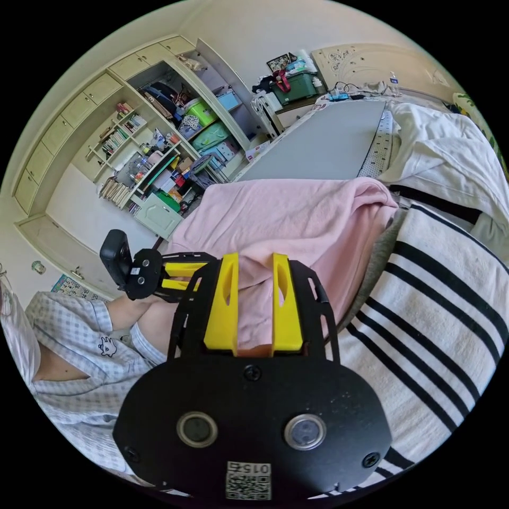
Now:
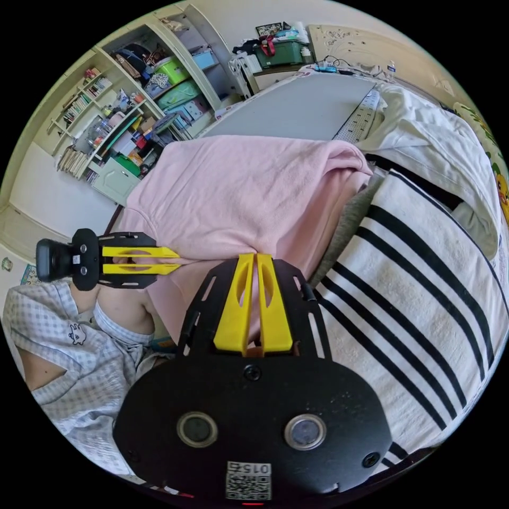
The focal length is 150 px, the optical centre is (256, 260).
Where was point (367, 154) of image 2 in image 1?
[391, 185]
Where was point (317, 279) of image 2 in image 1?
[353, 314]
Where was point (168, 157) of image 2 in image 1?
[209, 198]
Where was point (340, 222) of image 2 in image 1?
[371, 259]
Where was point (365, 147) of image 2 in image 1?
[388, 178]
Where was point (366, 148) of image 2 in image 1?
[390, 180]
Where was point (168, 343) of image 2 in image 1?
hidden
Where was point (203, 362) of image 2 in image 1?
on the gripper
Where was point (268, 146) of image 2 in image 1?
[301, 188]
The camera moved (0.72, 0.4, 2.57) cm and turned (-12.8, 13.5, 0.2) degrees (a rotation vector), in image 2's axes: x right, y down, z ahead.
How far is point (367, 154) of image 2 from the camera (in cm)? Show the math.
In image 1: (391, 185)
Lens distortion: too large to triangulate
Estimated depth ≈ 20.2 cm
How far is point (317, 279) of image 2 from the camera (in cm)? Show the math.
In image 1: (353, 314)
Lens distortion: too large to triangulate
Estimated depth ≈ 16.2 cm
